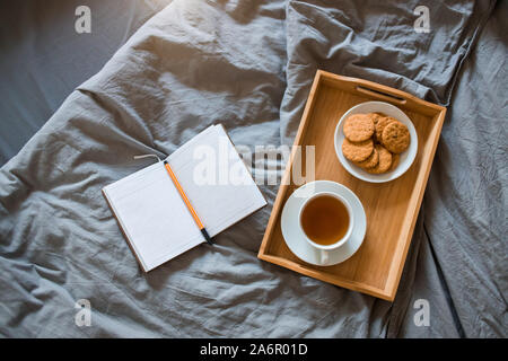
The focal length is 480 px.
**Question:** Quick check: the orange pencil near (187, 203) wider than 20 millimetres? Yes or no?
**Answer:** No

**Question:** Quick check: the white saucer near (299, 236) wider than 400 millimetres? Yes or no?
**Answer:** No

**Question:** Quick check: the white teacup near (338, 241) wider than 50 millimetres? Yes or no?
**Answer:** Yes

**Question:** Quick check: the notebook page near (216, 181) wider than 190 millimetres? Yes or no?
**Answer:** No

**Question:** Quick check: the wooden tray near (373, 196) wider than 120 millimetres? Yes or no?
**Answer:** Yes

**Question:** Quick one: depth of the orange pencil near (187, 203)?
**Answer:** 85.4 centimetres

